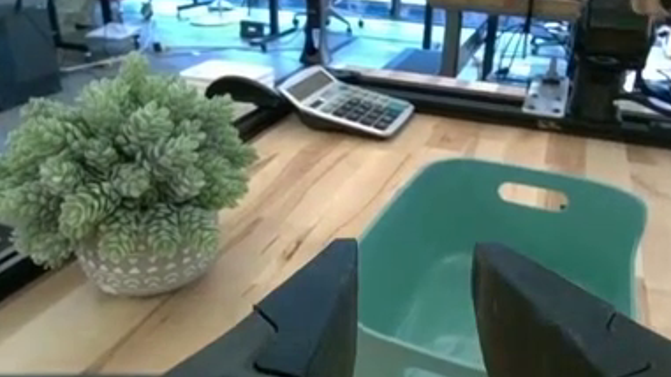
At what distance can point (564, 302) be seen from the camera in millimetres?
77

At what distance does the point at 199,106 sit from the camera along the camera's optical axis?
368 millimetres

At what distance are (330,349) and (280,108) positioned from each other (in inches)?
25.55

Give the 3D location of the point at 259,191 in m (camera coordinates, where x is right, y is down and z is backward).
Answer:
(-0.070, 0.002, -0.538)

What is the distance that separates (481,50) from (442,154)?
2678 millimetres

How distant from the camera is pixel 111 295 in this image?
394 mm

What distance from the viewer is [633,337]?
0.218 feet

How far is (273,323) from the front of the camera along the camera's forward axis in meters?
0.07

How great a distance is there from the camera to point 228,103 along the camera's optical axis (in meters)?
0.38

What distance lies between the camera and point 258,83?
0.70m

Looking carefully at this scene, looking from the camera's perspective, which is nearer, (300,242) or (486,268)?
(486,268)

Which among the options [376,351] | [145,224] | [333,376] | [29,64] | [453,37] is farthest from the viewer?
[29,64]

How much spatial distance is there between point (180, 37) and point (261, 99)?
3972 mm

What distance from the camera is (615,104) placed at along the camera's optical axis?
2.173ft

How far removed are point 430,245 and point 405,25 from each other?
417.2cm

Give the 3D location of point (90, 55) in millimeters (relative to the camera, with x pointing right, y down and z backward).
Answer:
(-1767, -966, -4194)

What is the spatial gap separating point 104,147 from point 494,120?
1.688 feet

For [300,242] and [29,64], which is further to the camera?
[29,64]

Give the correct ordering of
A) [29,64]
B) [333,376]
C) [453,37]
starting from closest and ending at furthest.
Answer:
[333,376] → [453,37] → [29,64]

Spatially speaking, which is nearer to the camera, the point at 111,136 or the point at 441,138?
the point at 111,136

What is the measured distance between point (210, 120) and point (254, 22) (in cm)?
429.6

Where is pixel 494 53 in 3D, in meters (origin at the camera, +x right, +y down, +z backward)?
(0.887, -0.754, -3.121)

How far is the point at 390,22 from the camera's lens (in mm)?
4316
